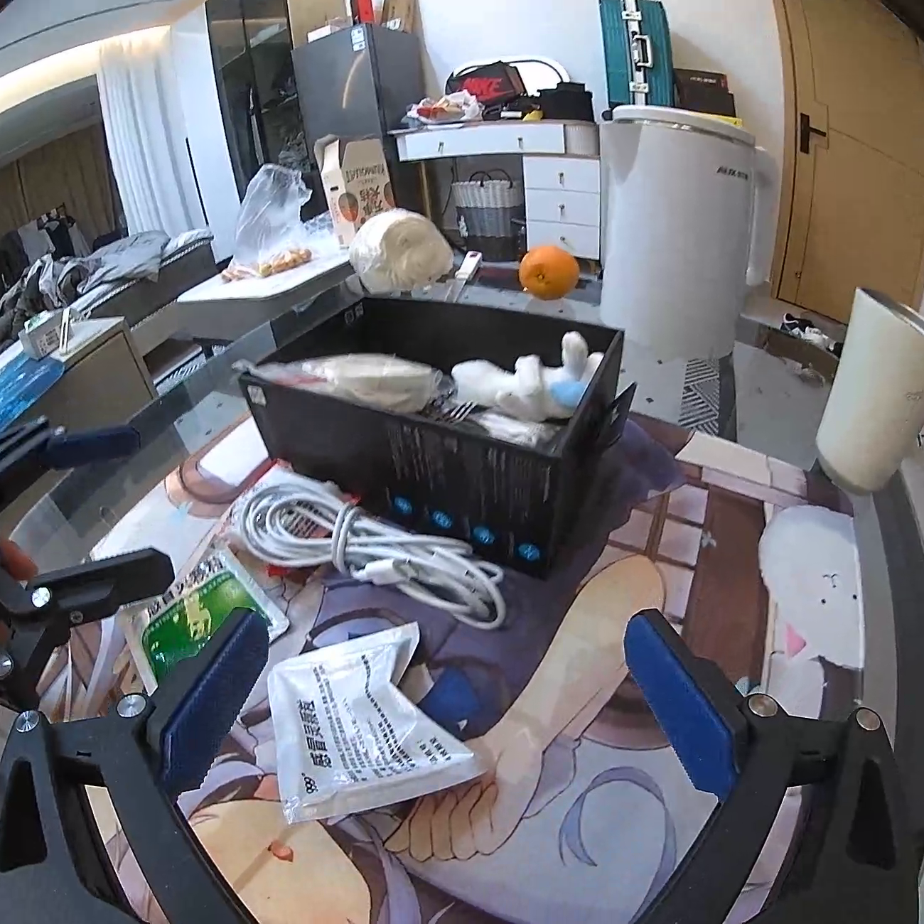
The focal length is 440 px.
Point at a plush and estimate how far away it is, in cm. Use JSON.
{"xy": [534, 392], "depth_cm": 23.1}
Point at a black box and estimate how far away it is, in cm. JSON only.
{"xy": [432, 476], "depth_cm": 18.2}
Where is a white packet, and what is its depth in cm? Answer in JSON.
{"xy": [357, 745], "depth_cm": 12.9}
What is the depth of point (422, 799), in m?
0.129
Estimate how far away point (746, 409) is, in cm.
27.7
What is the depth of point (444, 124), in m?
1.493
